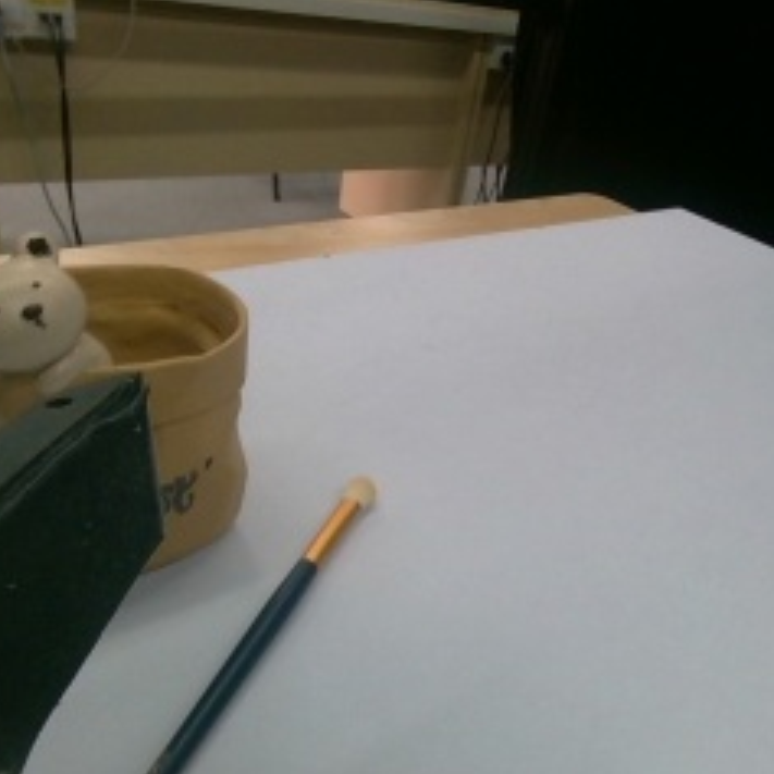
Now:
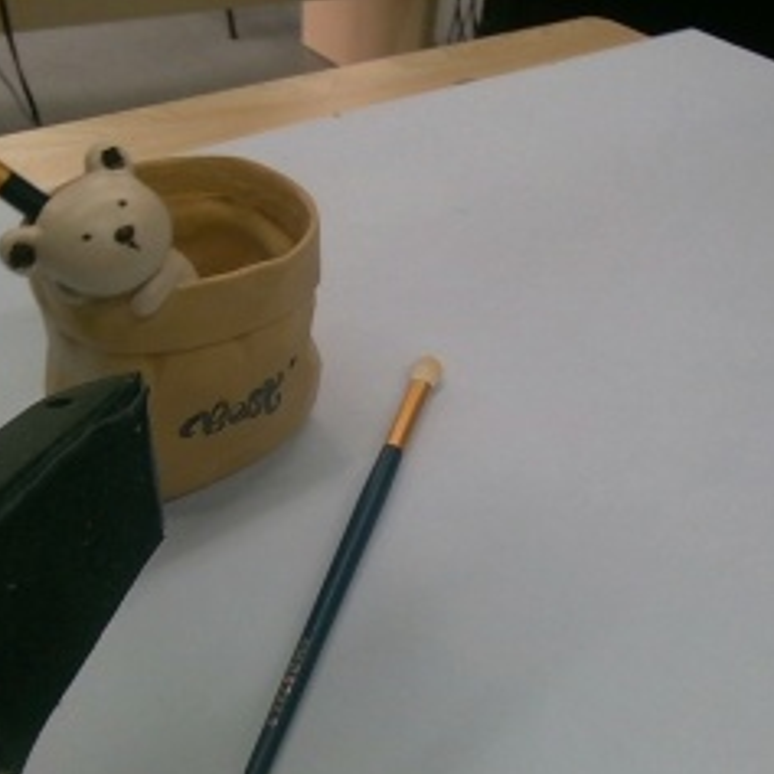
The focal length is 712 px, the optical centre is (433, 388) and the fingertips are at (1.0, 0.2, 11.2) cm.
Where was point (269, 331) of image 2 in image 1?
[183, 427]
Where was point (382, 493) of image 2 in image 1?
[288, 606]
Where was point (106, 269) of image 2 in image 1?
[11, 344]
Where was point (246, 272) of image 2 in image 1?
[162, 365]
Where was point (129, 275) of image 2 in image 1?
[34, 353]
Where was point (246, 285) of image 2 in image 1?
[158, 377]
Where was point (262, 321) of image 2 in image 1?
[176, 415]
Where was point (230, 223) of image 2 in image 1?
[175, 330]
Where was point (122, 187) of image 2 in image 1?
[42, 272]
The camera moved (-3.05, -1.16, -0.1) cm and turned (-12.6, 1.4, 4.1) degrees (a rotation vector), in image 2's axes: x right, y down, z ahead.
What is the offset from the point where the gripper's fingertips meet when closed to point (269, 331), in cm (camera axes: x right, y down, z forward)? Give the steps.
In image 1: (183, 427)
Lens distortion: small
With the camera's turn undone = (183, 427) rotated by (12.6, -1.4, -4.1) degrees = (159, 288)
Disparity in x = 159 − 269 = -110 px
Pixels from centre = 159 − 433 = -274 px
Depth = (focal length × move right − pixels from centre × move ahead) / disparity = (712 × (-3.05) − (-274) × (-0.1)) / (-110) = (-2171.6 − 27.4) / (-110) = -2199 / (-110) = 20.0 cm
Right of the camera = (x − centre x) × depth / focal length = (269 − 433) × 20.0 / 712 = -4.6 cm
Down from the camera = (y − centre y) × depth / focal length = (331 − 388) × 20.0 / 712 = -1.6 cm
From the fingertips = (right, down, depth) − fingertips = (-4.6, -1.6, 20.0) − (1.0, 0.2, 11.2) = (-5.6, -1.8, 8.8) cm
Would closing now pinch that exact spot? no
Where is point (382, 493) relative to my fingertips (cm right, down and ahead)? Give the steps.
In image 1: (288, 606)
Lens distortion: small
With the camera's turn undone = (288, 606) rotated by (12.6, -1.4, -4.1) degrees = (286, 454)
Disparity in x = 286 − 382 = -96 px
Pixels from centre = 286 − 433 = -147 px
Depth = (focal length × move right − pixels from centre × move ahead) / disparity = (712 × (-3.05) − (-147) × (-0.1)) / (-96) = (-2171.6 − 14.7) / (-96) = -2186.3 / (-96) = 22.8 cm
Right of the camera = (x − centre x) × depth / focal length = (382 − 433) × 22.8 / 712 = -1.6 cm
Down from the camera = (y − centre y) × depth / focal length = (493 − 388) × 22.8 / 712 = 3.4 cm
From the fingertips = (right, down, depth) − fingertips = (-1.6, 3.4, 22.8) − (1.0, 0.2, 11.2) = (-2.6, 3.2, 11.6) cm
Would closing now pinch that exact spot? no
